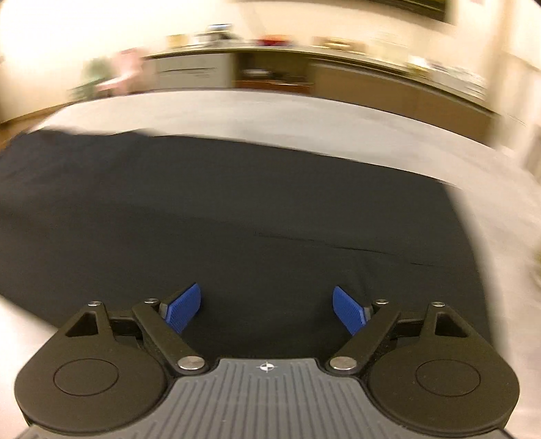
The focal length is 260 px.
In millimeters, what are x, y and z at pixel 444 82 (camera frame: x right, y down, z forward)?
(1083, -868, 1163)

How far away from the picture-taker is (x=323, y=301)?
0.143 meters

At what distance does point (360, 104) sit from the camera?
50.02 inches

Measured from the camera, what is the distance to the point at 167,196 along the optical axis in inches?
8.10

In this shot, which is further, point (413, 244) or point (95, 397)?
point (413, 244)

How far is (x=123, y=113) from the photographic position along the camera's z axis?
0.440 meters

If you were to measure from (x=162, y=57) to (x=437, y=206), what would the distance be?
175.0 cm

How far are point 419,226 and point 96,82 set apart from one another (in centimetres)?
257.1

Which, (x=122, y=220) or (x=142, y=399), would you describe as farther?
(x=122, y=220)

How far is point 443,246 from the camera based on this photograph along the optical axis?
20.4 centimetres

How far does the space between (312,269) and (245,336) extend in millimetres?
59

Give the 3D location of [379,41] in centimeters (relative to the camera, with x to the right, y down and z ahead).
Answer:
(63.3, -105.0, 114.3)

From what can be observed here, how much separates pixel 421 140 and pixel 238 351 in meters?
0.421

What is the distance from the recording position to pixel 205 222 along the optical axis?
0.608 ft

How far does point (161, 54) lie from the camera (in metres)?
1.321

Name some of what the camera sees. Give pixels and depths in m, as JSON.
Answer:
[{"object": "pale table", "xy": [339, 128], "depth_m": 0.370}, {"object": "black trousers", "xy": [236, 211], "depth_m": 0.195}]

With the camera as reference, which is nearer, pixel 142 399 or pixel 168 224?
pixel 142 399

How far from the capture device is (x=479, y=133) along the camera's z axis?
1.098 metres
